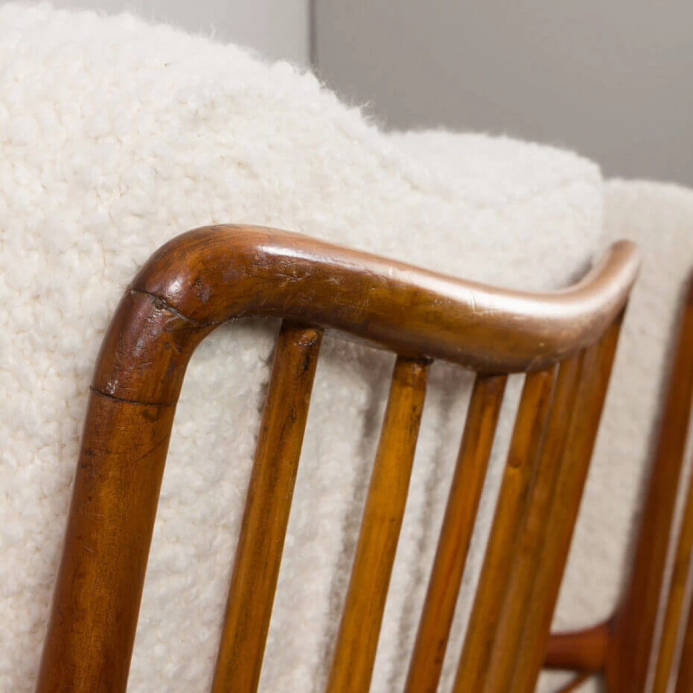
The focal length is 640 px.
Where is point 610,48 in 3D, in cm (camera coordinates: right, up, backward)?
(44, 50, -107)

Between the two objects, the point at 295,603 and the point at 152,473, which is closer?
the point at 152,473

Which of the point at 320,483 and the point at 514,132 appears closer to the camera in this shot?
the point at 320,483

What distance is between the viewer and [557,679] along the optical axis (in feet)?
2.50

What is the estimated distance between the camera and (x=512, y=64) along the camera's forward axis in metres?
1.14

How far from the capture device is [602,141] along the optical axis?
3.74 ft

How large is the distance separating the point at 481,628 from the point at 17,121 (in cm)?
37

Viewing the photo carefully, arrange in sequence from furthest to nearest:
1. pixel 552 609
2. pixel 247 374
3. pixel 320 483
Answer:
pixel 552 609 > pixel 320 483 > pixel 247 374

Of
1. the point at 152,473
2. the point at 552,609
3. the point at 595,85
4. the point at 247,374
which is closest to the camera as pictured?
the point at 152,473

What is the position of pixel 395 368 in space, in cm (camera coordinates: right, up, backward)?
(2, -1, -31)

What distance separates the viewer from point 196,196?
248 mm

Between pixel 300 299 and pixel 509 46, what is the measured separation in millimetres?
1058

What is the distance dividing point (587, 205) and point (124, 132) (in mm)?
383

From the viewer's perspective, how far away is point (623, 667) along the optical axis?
2.40ft

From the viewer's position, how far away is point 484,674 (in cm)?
42

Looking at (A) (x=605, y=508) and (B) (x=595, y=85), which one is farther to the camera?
(B) (x=595, y=85)

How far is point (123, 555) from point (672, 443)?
618mm

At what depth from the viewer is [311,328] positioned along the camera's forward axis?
26 cm

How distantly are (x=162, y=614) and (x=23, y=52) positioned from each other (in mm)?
235

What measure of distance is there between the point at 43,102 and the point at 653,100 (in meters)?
1.09

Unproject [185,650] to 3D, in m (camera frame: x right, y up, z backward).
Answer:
(-0.07, -0.13, -0.28)

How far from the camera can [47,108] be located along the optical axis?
241 mm

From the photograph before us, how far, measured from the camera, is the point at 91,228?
0.76 ft
